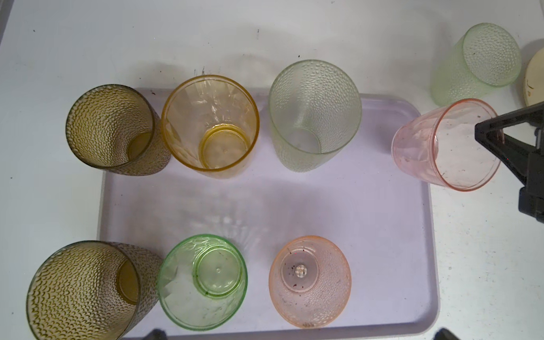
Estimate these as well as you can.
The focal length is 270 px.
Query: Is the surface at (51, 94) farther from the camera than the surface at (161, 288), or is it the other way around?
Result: the surface at (51, 94)
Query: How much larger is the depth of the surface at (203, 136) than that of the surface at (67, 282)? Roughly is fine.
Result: 0.09 m
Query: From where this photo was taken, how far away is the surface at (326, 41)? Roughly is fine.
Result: 0.37 m
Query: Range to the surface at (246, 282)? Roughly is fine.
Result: 0.23 m
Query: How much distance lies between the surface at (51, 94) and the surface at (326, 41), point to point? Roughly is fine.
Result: 0.34 m
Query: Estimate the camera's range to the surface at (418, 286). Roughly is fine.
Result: 0.30 m
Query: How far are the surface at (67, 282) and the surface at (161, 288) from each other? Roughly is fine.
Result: 0.08 m
